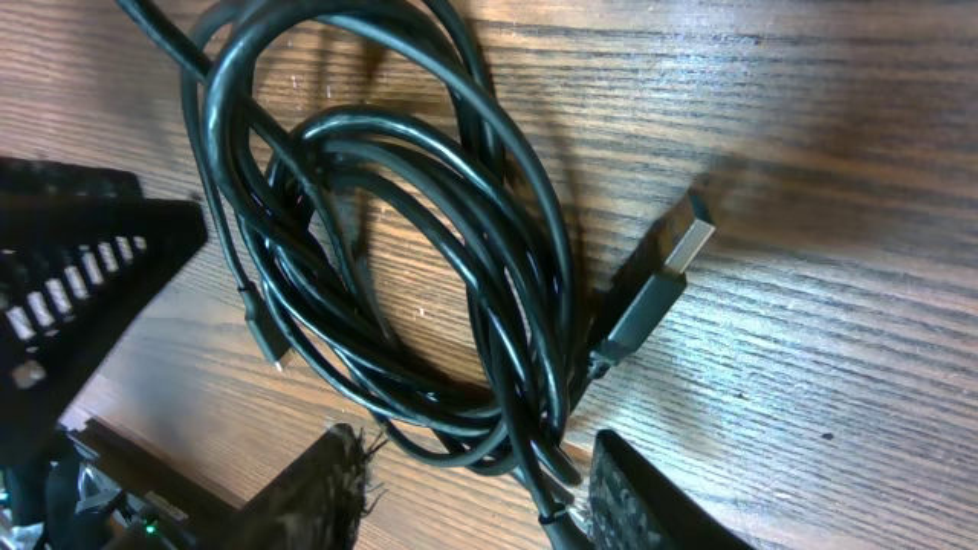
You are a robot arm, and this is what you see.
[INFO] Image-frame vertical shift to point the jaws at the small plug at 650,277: up
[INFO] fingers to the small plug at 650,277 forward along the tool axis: 17 millimetres
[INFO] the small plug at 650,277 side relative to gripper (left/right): right
